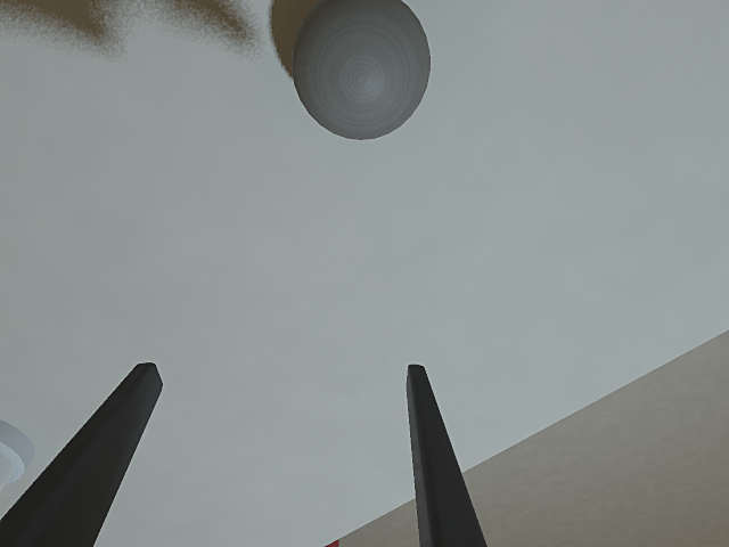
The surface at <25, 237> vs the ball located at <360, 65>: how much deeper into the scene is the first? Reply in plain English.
114 mm, approximately.
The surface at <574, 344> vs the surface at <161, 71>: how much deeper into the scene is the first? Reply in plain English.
122 mm, approximately.
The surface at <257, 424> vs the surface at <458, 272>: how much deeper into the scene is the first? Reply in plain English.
91 mm, approximately.
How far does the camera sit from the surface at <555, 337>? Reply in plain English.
I'd say 354 mm.
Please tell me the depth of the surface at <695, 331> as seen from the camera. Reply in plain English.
Estimated at 353 mm.
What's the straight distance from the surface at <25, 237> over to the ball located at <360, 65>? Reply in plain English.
Close to 264 mm.
